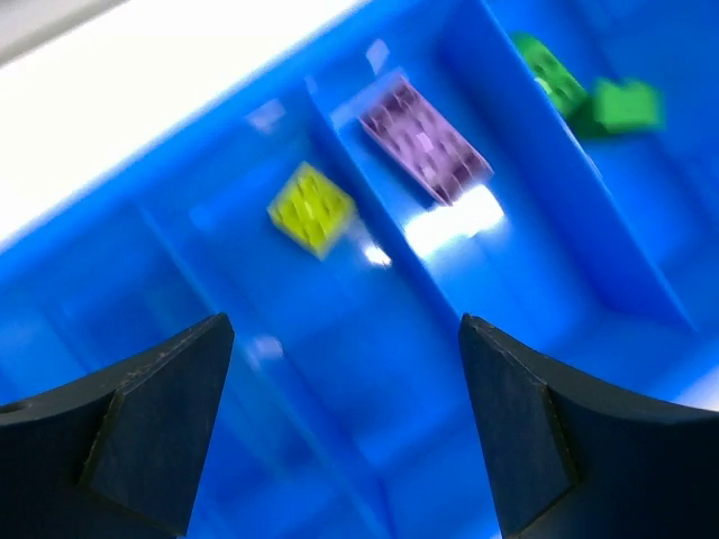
If the gripper must move toward the green end brick near x=563, y=89, should it shift left or right in this view?
Answer:
Right
If the camera image were mistakenly flipped horizontally, would the green end brick near x=563, y=89 appear to the left or right of the gripper?
Answer:
Left
